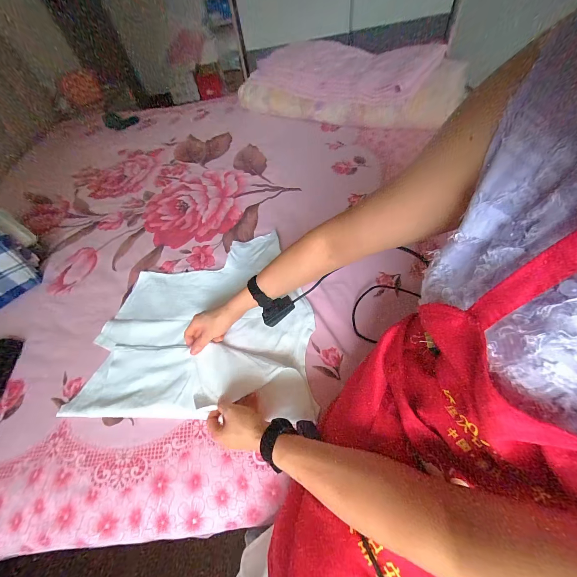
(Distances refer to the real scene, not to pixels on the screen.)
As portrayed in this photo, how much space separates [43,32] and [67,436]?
4.306ft

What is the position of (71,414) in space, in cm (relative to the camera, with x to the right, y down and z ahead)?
(-42.9, 24.9, 50.5)

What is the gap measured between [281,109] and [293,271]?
1.116m

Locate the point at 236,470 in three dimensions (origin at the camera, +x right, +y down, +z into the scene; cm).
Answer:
(-9.0, 31.5, 44.3)

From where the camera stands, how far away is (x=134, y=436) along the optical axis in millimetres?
482

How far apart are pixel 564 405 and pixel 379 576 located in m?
0.261

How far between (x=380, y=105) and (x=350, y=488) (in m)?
1.154

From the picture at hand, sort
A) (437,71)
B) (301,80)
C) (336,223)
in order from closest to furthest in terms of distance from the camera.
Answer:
(336,223) < (437,71) < (301,80)

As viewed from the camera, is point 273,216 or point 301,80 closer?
point 273,216

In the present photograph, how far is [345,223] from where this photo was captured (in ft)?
1.176

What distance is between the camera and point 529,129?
161 millimetres

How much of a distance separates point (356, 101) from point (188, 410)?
1168 millimetres

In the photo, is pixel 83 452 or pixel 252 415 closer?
pixel 252 415

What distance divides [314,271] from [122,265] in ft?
2.118

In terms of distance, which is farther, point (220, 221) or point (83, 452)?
point (220, 221)

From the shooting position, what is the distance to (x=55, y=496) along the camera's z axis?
443 millimetres

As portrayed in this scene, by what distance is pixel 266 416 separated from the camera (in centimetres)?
46.8

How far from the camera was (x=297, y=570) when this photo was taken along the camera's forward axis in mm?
282

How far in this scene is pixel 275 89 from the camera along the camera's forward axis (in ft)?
3.821

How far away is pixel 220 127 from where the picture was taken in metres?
1.343

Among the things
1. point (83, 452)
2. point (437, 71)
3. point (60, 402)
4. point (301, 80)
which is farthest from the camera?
point (301, 80)

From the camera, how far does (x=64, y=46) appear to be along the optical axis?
3.197 ft

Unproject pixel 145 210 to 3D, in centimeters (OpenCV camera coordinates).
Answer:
(-51.5, -27.9, 92.0)
